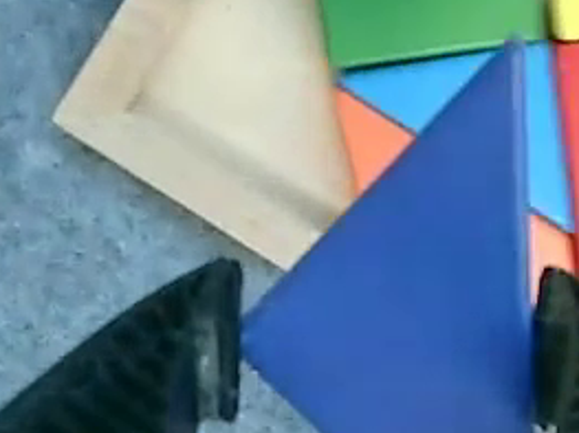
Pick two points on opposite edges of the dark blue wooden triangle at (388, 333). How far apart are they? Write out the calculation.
Real size ≈ 3.3 cm
Opposite edges: (243, 336), (531, 332)
Size in pixels = √((531 − 243)² + (336 − 332)²) = 288 px
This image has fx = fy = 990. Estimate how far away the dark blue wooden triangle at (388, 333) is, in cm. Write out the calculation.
Distance = focal length × real size / size in pixels = 990 × 3.3 / 288 = 11.3 cm
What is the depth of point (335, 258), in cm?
11.3
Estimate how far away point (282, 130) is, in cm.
17.5
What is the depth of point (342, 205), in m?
0.178
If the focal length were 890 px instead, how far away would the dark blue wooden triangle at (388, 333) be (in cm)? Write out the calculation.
Distance = focal length × real size / size in pixels = 890 × 3.3 / 288 = 10.2 cm
